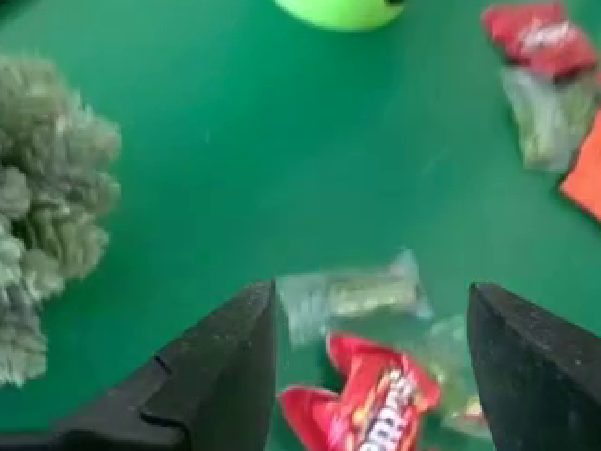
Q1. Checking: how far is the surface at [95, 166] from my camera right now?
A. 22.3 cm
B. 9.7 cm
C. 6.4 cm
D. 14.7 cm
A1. A.

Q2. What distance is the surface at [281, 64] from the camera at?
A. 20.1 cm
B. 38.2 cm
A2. B.

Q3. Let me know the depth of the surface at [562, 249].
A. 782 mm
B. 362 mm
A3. B.

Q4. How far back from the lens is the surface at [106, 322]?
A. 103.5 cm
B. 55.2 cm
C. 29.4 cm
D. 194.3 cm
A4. C.

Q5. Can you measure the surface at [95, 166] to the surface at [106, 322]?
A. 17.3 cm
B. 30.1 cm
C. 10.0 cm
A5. C.

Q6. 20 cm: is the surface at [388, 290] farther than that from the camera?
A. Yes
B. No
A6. A.

